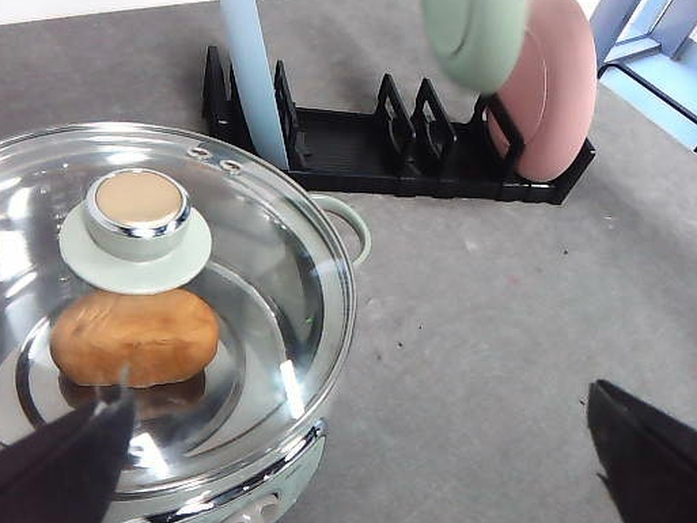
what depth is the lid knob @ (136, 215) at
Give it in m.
0.292 m

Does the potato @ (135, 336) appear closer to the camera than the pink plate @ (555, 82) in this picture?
Yes

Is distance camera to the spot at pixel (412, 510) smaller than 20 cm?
No

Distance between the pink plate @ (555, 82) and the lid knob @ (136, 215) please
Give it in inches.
16.9 in

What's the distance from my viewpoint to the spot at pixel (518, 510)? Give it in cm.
44.9 cm

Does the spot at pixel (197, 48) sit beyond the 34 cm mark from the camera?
Yes

